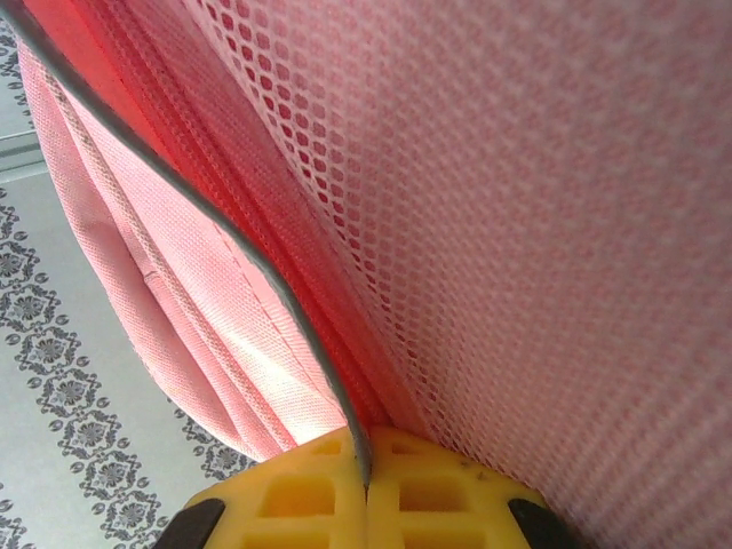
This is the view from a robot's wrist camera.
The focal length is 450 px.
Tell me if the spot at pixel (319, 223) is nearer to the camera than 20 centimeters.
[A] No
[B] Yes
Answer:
[B] Yes
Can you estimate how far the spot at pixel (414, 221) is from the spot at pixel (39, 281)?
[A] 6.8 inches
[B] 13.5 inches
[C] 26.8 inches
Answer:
[C] 26.8 inches
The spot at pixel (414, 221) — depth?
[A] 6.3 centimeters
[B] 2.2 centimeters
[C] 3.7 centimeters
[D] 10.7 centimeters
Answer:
[A] 6.3 centimeters
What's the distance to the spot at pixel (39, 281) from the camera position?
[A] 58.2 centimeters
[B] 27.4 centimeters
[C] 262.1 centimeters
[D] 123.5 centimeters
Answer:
[A] 58.2 centimeters
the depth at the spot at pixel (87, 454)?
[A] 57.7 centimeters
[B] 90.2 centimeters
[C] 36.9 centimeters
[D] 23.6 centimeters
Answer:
[A] 57.7 centimeters
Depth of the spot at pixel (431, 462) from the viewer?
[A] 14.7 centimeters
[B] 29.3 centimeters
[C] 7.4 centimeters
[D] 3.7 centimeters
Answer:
[C] 7.4 centimeters
